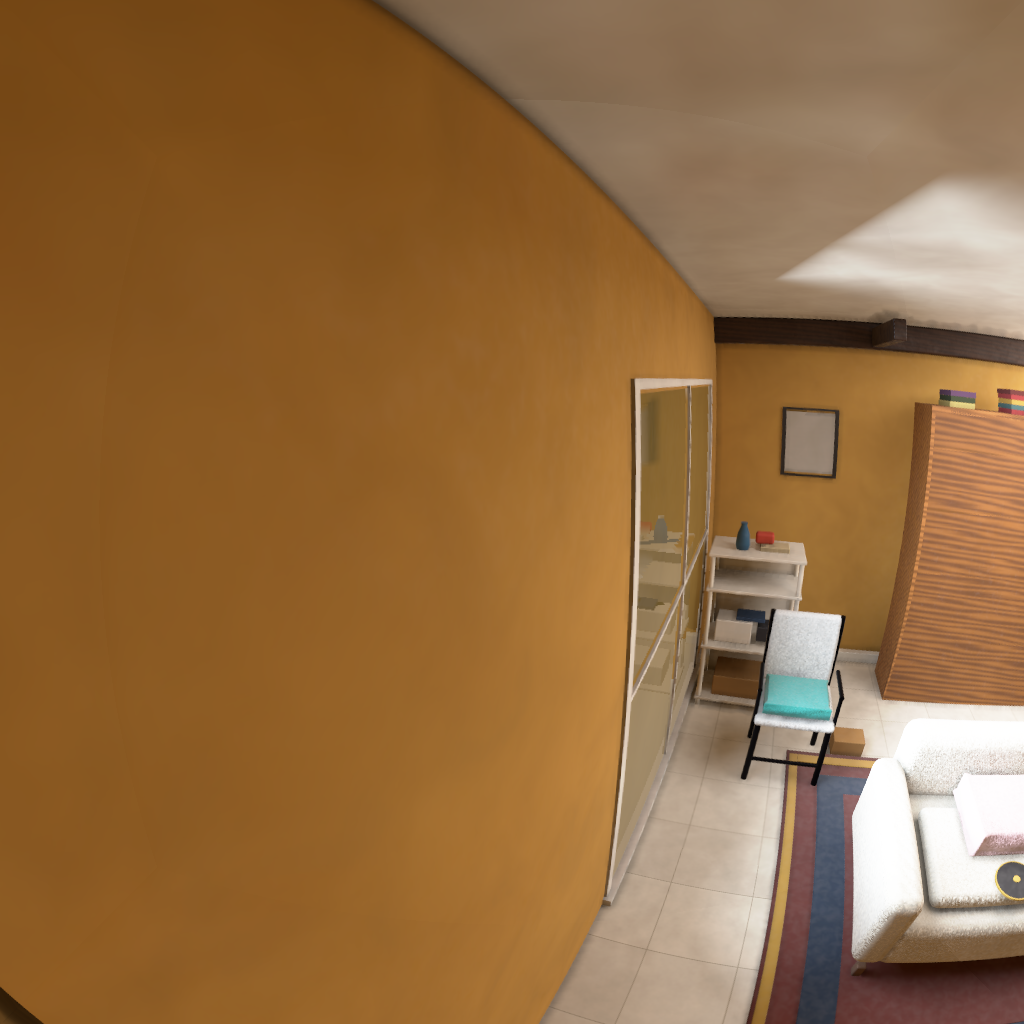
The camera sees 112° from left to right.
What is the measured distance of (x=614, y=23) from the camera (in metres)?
0.50

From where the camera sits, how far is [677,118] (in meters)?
0.78

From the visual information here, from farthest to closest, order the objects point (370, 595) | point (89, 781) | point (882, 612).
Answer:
point (882, 612)
point (370, 595)
point (89, 781)

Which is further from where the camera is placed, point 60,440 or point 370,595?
point 370,595

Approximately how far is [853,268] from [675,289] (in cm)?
85.3

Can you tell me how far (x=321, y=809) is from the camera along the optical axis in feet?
1.66

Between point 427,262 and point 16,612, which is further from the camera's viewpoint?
point 427,262

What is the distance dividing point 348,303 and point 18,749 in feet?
1.66

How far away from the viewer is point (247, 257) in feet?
1.26

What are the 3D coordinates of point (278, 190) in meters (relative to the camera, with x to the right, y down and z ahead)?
(-0.219, -0.302, 0.395)

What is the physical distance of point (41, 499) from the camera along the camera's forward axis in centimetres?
25.2

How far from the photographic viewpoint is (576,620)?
122.8 cm

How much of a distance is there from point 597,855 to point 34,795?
2092 mm

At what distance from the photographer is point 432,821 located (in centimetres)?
71.4

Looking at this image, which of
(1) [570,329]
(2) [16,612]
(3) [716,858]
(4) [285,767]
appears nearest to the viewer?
(2) [16,612]

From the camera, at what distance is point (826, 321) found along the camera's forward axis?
3.49 meters

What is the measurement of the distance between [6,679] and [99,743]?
0.304 ft

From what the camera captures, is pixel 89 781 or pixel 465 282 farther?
pixel 465 282

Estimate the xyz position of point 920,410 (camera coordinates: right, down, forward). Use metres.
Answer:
(3.073, -0.764, 3.067)

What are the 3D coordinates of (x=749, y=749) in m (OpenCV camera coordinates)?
(1.487, 1.487, 2.827)

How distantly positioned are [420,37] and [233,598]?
756mm

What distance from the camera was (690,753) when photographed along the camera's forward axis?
126.41 inches

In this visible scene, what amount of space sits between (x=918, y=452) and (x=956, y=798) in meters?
2.54
